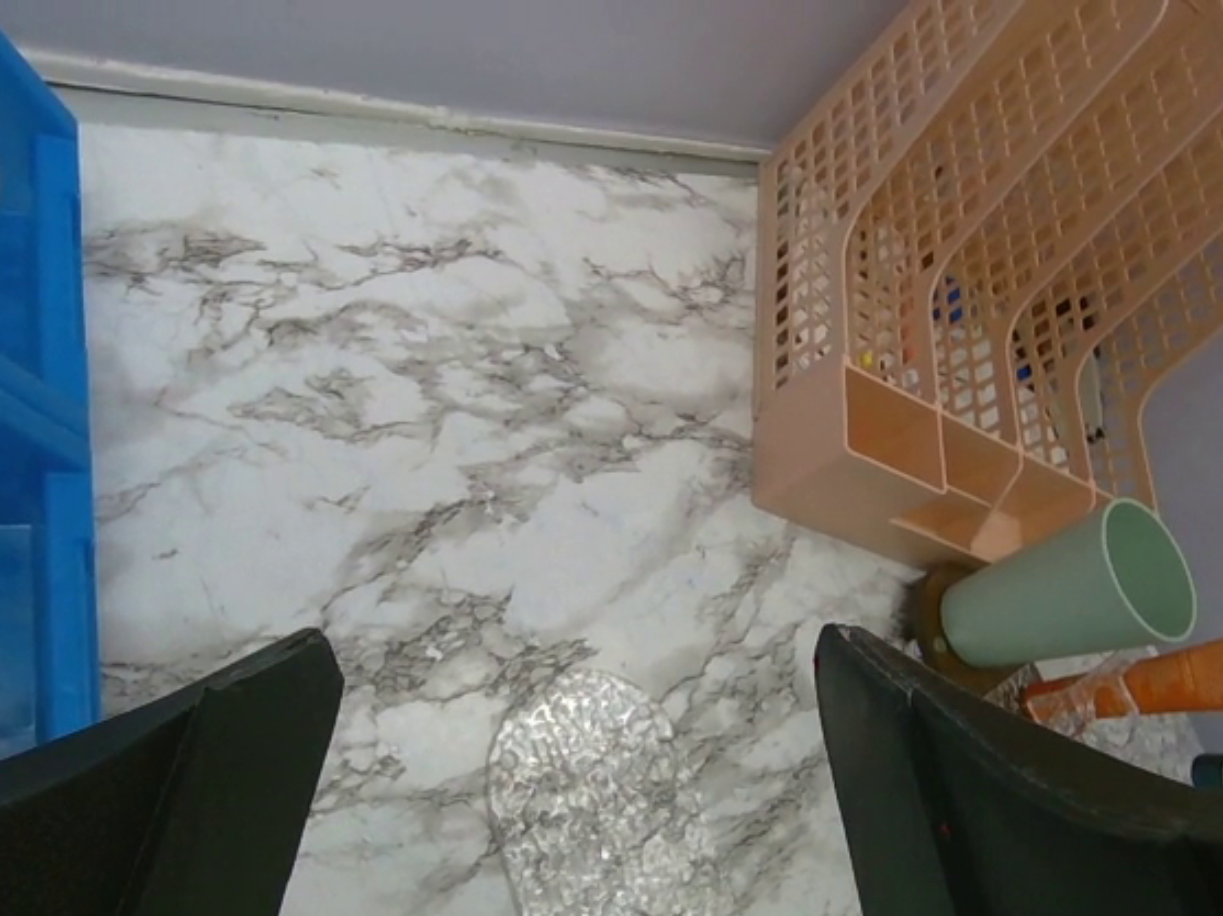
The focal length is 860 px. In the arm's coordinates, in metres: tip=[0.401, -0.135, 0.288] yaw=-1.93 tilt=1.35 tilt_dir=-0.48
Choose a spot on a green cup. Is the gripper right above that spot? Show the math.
Green cup: at (1098, 587)
Where the gripper would land: (283, 826)
Gap right in the image: about 0.387 m
Gap up in the image: about 0.131 m
Image right, in the arm's axes = (cos(yaw), sin(yaw)) = (cos(-1.93), sin(-1.93)) = (-0.352, -0.936)
Image up, in the arm's axes = (-sin(yaw), cos(yaw)) = (0.936, -0.352)
Move = gap right * image right + gap up * image up = 0.387 * (-0.352, -0.936) + 0.131 * (0.936, -0.352) = (-0.014, -0.408) m
Goal = tip + move = (0.401, -0.135) + (-0.014, -0.408) = (0.387, -0.543) m
Distance to move = sqrt((-0.014)^2 + (-0.408)^2) = 0.408 m
Lined up (within 0.02 m)? 0.408 >= 0.02, so no
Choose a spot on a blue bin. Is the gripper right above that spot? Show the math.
Blue bin: at (1, 526)
Where the gripper would land: (283, 826)
Gap right in the image: about -0.128 m
Gap up in the image: about 0.107 m
Image right, in the arm's axes = (cos(yaw), sin(yaw)) = (cos(-1.93), sin(-1.93)) = (-0.352, -0.936)
Image up, in the arm's axes = (-sin(yaw), cos(yaw)) = (0.936, -0.352)
Move = gap right * image right + gap up * image up = -0.128 * (-0.352, -0.936) + 0.107 * (0.936, -0.352) = (0.145, 0.082) m
Goal = tip + move = (0.401, -0.135) + (0.145, 0.082) = (0.546, -0.053) m
Distance to move = sqrt(0.145^2 + 0.082^2) = 0.167 m
Lined up (within 0.02 m)? 0.167 >= 0.02, so no
